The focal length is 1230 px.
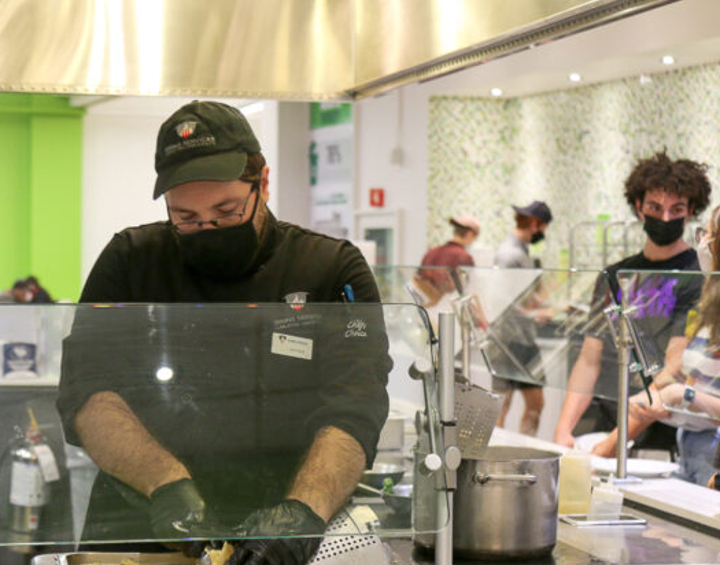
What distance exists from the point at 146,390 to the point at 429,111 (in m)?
9.13

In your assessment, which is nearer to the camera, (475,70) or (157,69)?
(157,69)

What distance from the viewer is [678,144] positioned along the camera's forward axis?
8.63m

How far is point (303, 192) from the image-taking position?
13.3m

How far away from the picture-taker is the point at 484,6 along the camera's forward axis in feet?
8.94

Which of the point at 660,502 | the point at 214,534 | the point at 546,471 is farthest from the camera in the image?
the point at 660,502

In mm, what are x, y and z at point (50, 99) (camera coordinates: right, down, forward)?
(-3827, -2261, 15401)

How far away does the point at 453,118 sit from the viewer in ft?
35.3

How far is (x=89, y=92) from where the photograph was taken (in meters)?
3.30

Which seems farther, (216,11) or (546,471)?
(216,11)

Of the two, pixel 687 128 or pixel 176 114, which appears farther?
pixel 687 128

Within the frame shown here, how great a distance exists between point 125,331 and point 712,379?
1.73m

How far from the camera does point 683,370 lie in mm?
3070

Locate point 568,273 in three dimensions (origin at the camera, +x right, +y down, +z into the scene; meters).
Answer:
(0.65, -0.03, 3.86)

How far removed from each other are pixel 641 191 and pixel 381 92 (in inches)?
61.8

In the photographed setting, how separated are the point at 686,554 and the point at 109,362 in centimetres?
128

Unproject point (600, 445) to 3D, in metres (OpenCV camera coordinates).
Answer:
(0.80, 0.54, 4.09)

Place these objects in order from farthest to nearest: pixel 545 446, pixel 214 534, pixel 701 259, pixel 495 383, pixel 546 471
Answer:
pixel 495 383
pixel 701 259
pixel 545 446
pixel 546 471
pixel 214 534

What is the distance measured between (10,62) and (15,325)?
5.53ft

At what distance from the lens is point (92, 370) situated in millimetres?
1731

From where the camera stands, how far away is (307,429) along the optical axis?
1.75 m

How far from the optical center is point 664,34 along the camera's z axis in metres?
7.71

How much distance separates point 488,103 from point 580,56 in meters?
2.14
